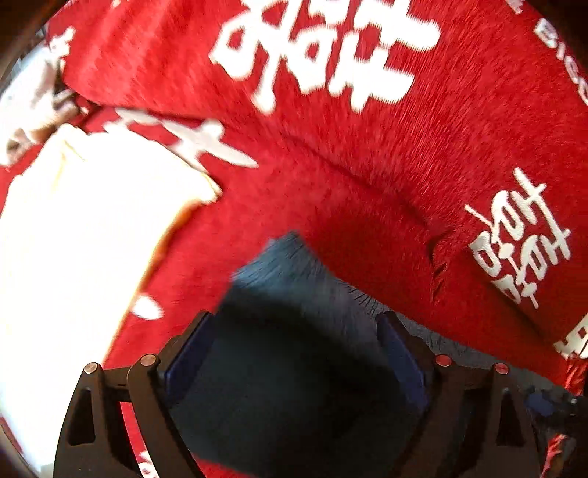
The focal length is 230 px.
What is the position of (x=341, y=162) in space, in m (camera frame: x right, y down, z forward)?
(0.047, -0.092, 0.220)

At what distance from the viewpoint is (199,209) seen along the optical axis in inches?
8.24

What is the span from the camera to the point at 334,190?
0.253 meters

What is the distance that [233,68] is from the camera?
0.161 m

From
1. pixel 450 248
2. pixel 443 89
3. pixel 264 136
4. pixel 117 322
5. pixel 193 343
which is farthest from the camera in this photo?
pixel 264 136

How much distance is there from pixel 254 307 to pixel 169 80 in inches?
10.90

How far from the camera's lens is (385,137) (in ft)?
0.549

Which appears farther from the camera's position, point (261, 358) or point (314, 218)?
point (314, 218)

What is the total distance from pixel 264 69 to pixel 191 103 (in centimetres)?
11.0

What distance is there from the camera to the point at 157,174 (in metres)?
0.194

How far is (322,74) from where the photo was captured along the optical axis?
0.148 metres

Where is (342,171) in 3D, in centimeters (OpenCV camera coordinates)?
(5.2, -9.0, 24.2)

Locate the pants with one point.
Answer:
[294, 349]

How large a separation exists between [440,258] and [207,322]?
25.3 centimetres

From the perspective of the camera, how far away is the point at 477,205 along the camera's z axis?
0.180m

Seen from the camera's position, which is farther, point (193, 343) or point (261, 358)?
point (261, 358)

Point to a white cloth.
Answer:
(74, 239)

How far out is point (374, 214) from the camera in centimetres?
25.2

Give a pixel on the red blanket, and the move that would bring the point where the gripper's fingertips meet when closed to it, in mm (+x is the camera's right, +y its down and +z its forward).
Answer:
[331,184], offset (41, -112, 125)

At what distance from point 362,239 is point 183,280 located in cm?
18.1
